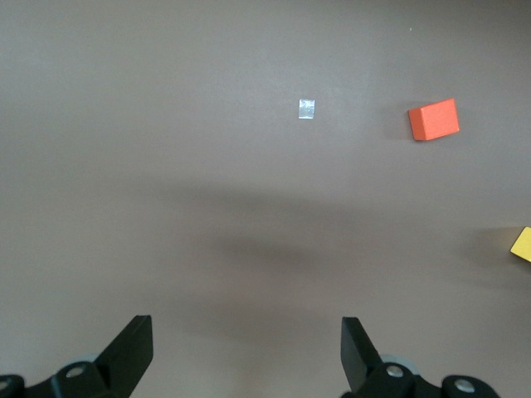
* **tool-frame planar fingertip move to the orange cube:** Right 10.0 in and up 6.1 in.
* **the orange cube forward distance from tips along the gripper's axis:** 12.6 in.
